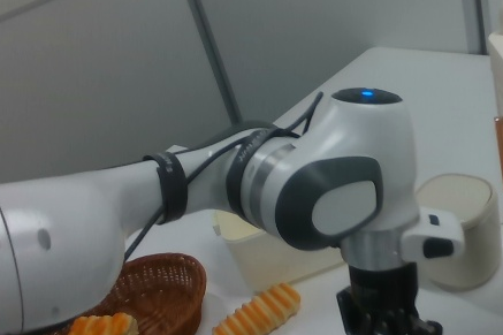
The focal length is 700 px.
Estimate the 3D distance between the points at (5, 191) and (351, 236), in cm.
32.8
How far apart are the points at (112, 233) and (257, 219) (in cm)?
15.6
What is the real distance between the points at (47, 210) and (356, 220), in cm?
26.6
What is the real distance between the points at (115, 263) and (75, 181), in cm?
7.0
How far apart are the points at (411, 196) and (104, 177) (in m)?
0.297
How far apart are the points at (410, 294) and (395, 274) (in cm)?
3.6
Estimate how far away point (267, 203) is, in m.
0.620
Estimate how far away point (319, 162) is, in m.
0.621
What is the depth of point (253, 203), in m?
0.639
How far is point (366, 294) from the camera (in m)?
0.736
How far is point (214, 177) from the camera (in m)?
0.685
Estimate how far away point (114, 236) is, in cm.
52.2
